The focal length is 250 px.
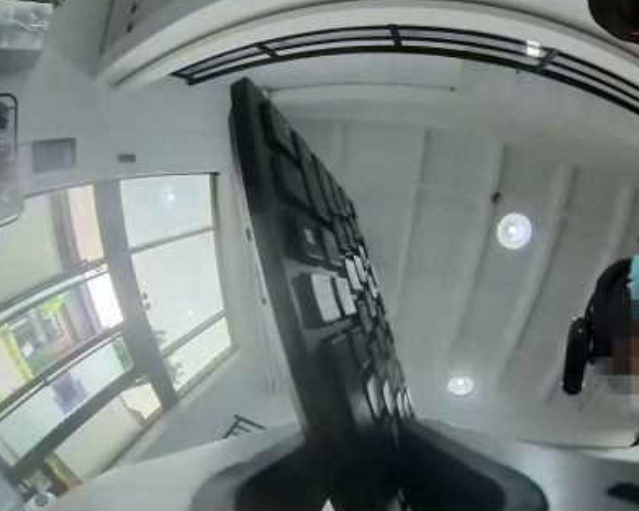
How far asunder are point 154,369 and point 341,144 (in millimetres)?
4072

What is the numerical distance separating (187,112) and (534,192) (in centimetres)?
467.8

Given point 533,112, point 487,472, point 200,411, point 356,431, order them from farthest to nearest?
1. point 200,411
2. point 533,112
3. point 356,431
4. point 487,472

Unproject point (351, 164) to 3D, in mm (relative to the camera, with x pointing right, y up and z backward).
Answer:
(444, 1353, -3618)

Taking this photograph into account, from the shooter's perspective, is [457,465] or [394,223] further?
[394,223]

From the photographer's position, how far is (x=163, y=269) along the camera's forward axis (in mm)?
3222

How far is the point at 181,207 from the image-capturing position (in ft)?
10.615

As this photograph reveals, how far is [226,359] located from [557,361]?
5786 mm

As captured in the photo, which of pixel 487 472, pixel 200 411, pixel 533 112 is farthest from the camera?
pixel 200 411

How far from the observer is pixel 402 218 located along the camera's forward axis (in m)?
3.591

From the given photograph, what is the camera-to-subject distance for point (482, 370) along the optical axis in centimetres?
351.2

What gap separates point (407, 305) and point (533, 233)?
2287 mm

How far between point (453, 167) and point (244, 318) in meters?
4.040

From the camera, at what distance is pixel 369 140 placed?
344.0 cm

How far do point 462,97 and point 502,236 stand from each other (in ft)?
6.567

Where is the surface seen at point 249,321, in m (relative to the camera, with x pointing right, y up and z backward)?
(-1.238, -1.130, -4.221)

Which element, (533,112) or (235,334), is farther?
(235,334)

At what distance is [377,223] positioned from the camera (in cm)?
374.8

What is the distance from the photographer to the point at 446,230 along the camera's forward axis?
3.400 m

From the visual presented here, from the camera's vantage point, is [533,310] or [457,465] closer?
[457,465]

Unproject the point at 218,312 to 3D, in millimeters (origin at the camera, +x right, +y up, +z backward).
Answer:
(-1745, -924, -4115)

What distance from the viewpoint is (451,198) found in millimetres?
3274

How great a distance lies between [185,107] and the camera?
2.760m
